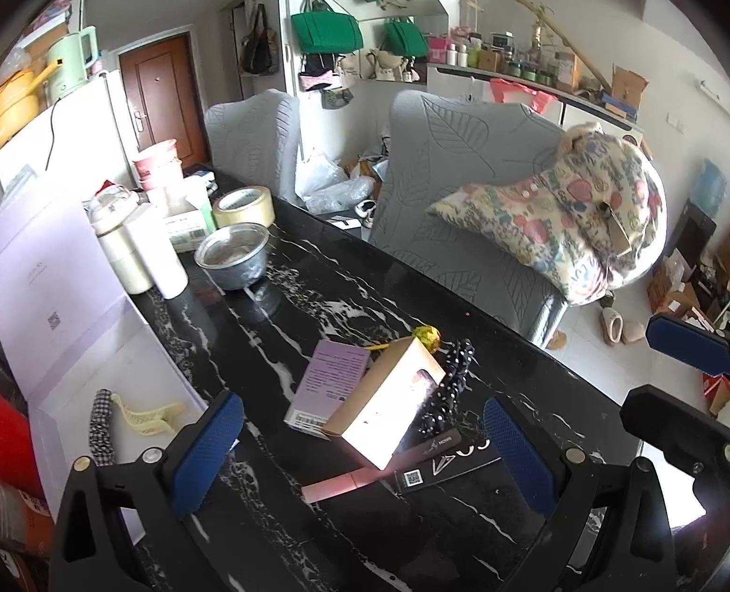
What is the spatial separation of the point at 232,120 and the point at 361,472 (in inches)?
33.16

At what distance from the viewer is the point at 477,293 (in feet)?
1.51

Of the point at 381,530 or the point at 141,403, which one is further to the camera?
the point at 141,403

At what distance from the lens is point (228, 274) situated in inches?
12.32

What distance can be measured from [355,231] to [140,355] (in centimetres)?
142.1

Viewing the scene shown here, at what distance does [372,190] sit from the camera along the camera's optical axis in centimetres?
178.0

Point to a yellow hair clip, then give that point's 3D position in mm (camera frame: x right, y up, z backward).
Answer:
(147, 415), at (-206, -110, -200)

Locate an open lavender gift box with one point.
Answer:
(78, 415)

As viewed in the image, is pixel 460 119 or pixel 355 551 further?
pixel 460 119

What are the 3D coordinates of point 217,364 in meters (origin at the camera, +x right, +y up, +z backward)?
(-0.154, -0.070, -0.271)

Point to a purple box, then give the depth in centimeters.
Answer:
(331, 384), 24.0 centimeters

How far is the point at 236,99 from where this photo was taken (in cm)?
228.5

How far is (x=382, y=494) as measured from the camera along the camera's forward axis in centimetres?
18.5

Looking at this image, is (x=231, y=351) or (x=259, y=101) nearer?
(x=231, y=351)

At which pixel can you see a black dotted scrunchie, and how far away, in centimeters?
[445,391], 22.6 centimeters

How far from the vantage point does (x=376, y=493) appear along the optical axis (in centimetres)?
18.7

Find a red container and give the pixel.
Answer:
(3, 443)

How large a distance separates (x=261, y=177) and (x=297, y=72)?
4.648 ft

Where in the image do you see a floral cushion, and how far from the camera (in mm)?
(575, 226), 294 mm

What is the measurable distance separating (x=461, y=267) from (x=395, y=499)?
1.254 ft

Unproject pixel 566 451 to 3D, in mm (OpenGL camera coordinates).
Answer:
(61, -46, -63)

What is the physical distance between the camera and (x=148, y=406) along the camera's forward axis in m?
0.23

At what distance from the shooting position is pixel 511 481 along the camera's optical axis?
0.18 meters
